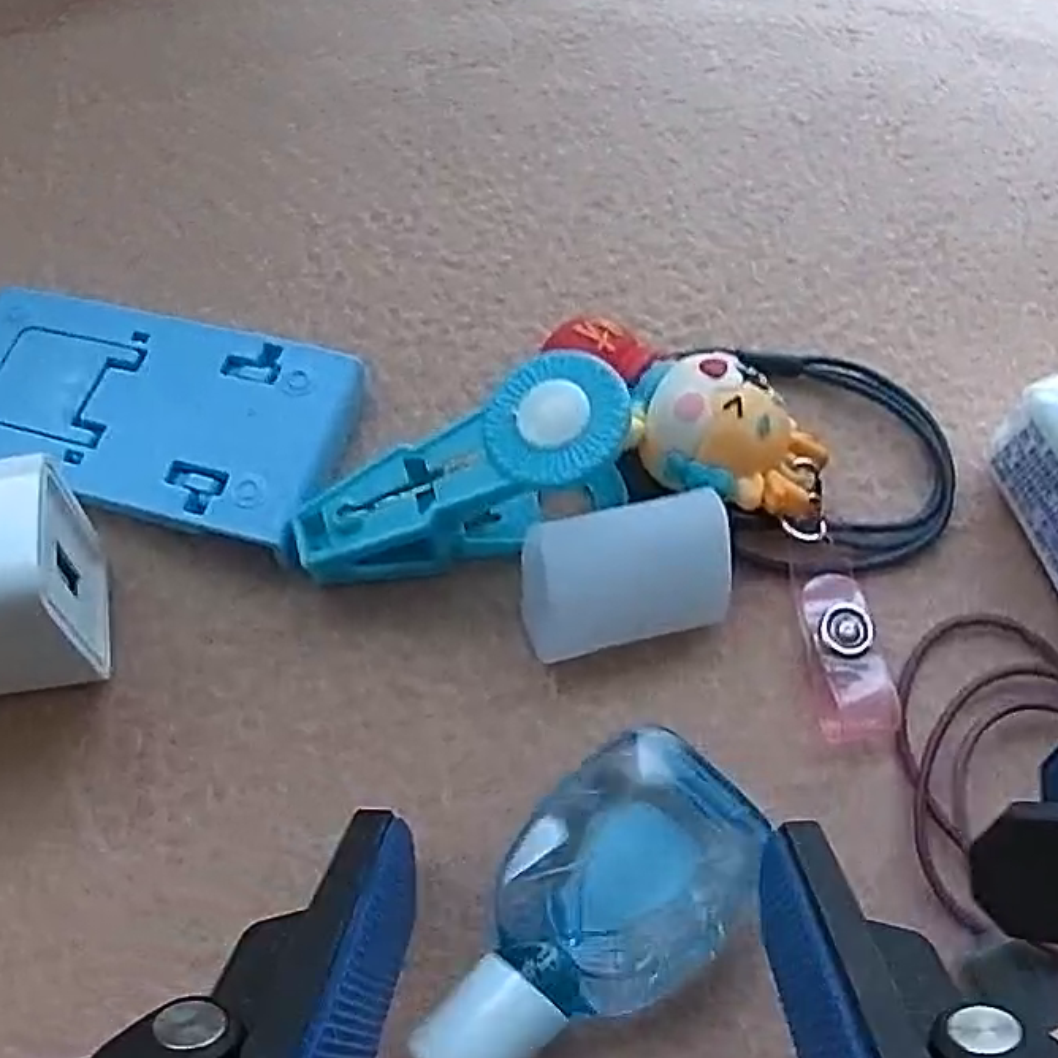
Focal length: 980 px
<question>If the grey cap @ (626,575) and the blue clip traded places in a tray, with the blue clip moving to where the grey cap @ (626,575) is, which way in the image would the blue clip move, right or left?</question>
<answer>right</answer>
<question>If someone pokes the right side of the grey cap @ (626,575) from the camera's perspective, does it slide farther or closer with respect to the blue clip?</question>
<answer>closer</answer>
<question>When adding a border on one side to centre the blue phone stand @ (140,414), which side is left without a border, right or left?</question>
<answer>right</answer>
